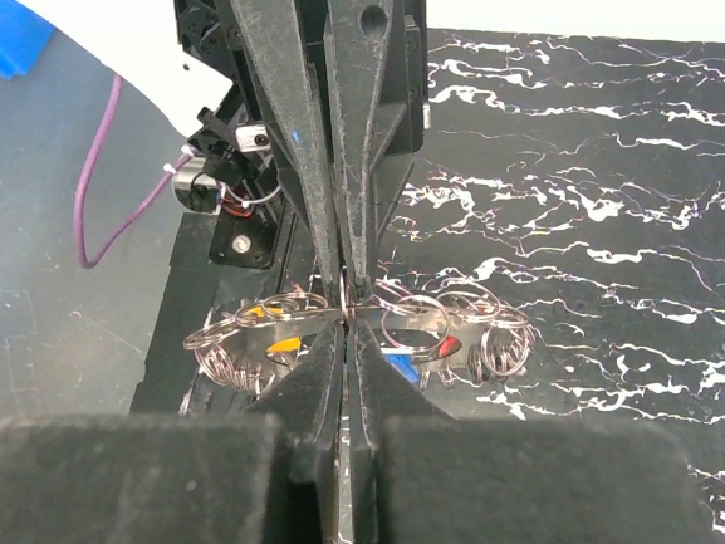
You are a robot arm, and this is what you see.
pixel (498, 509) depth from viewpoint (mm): 30
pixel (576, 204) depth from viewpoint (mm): 520
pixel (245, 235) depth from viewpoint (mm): 526
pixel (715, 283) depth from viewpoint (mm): 482
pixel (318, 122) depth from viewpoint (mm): 144
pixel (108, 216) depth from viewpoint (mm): 554
